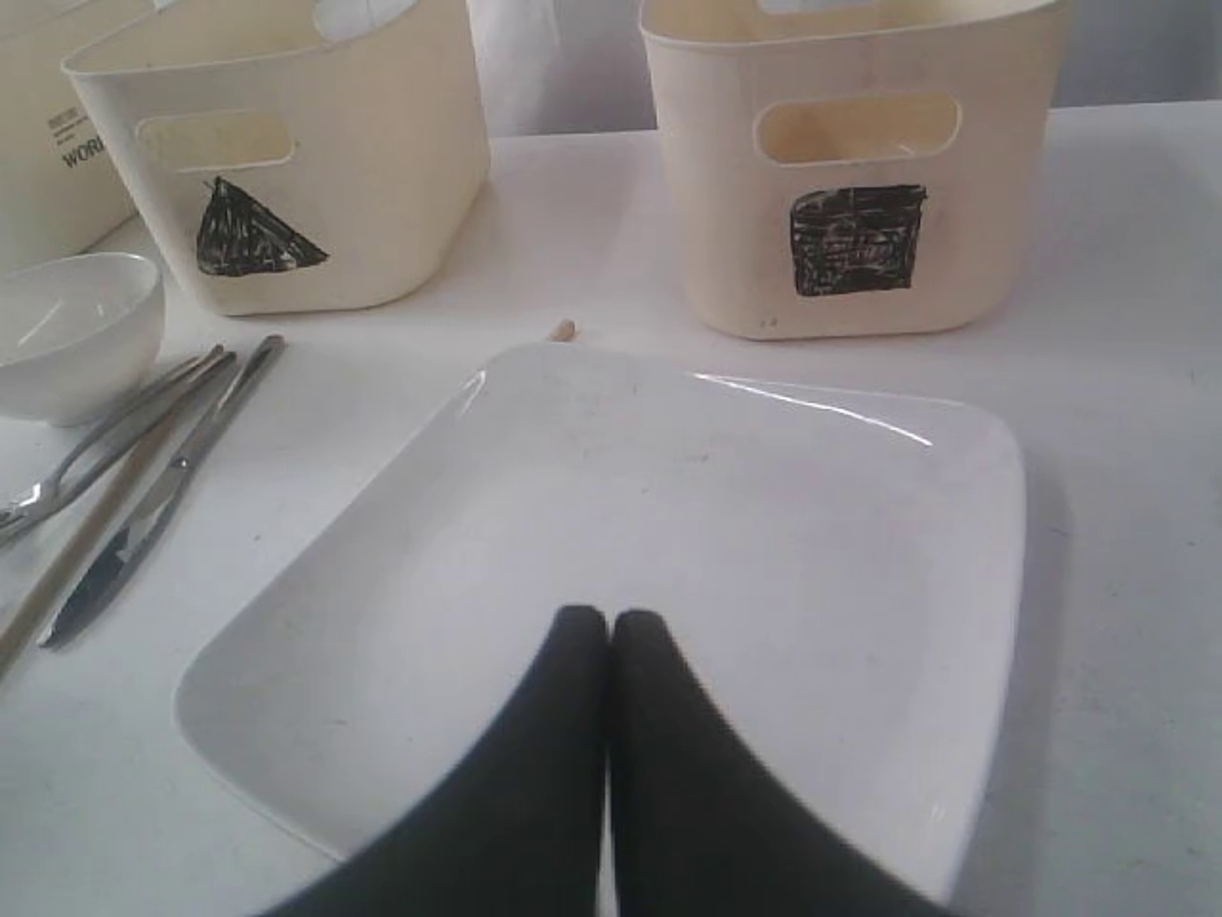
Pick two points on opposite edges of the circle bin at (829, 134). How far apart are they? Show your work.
Actual size: about 14.7 cm
Opposite edges: (667, 169), (1033, 169)
Size in pixels = 1033 - 667 = 366 px
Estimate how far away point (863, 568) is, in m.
0.32
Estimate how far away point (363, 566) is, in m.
0.36
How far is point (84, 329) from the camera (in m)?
0.48
